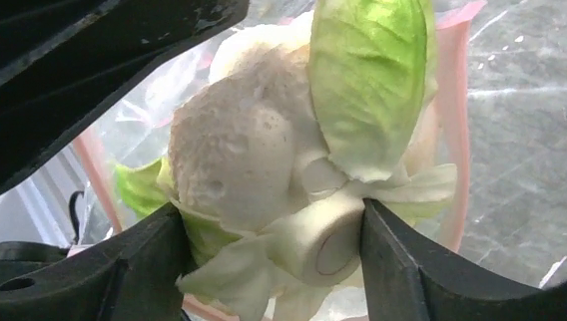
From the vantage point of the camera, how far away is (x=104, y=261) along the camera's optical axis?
8.9 cm

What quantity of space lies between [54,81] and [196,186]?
0.044 meters

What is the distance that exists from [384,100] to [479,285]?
58 mm

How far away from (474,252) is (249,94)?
0.212 meters

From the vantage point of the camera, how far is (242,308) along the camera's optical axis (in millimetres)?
125

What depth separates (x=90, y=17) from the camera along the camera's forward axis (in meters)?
0.084

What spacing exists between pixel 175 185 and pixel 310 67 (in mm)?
51

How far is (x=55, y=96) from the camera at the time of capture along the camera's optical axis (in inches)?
3.66

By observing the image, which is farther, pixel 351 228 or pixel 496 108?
pixel 496 108

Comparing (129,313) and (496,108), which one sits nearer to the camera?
(129,313)

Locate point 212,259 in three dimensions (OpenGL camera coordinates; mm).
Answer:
(-20, -28, -122)

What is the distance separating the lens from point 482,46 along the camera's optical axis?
0.299 meters

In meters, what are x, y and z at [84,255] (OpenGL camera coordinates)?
(-0.042, -0.020, -0.094)

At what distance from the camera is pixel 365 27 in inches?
4.44

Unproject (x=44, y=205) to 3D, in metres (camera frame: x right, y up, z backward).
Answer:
(-0.274, -0.052, -0.503)

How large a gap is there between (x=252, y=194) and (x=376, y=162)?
3.7 centimetres

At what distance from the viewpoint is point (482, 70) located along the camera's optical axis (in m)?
0.294

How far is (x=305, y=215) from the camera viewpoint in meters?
0.124

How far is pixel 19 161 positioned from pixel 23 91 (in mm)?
15

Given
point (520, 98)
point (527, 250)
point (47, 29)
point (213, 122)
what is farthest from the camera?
point (520, 98)

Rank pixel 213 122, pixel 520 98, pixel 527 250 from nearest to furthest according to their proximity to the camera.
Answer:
1. pixel 213 122
2. pixel 527 250
3. pixel 520 98

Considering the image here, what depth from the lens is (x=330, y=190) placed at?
126 millimetres

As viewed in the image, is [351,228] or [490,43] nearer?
[351,228]
